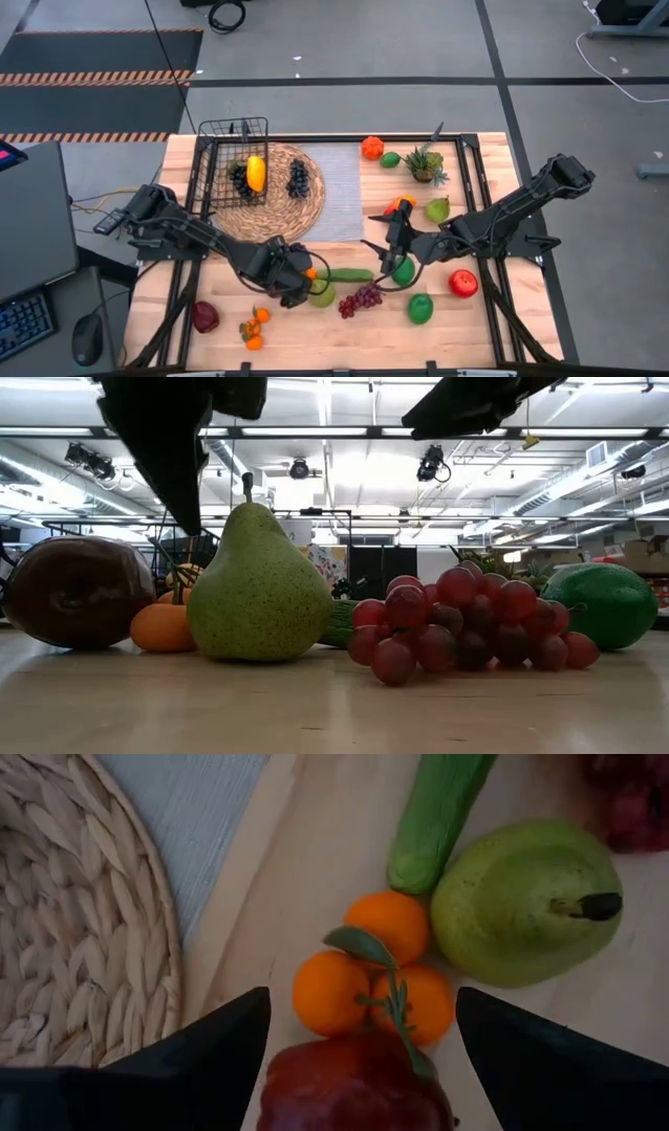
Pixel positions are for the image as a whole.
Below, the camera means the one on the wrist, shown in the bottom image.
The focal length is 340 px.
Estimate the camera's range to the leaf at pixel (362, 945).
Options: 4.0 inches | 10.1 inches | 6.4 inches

6.4 inches

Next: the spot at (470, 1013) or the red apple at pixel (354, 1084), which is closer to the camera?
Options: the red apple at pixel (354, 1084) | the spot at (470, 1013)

the spot at (470, 1013)

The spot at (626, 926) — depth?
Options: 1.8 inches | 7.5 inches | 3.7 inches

7.5 inches

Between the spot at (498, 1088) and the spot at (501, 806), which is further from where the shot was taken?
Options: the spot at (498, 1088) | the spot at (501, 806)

the spot at (501, 806)

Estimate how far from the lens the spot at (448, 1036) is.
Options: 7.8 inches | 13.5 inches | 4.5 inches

7.8 inches

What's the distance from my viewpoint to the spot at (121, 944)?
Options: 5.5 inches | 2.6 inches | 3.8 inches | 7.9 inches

7.9 inches

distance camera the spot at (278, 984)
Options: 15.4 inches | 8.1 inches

8.1 inches

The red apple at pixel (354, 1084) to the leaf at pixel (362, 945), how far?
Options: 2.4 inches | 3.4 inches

2.4 inches

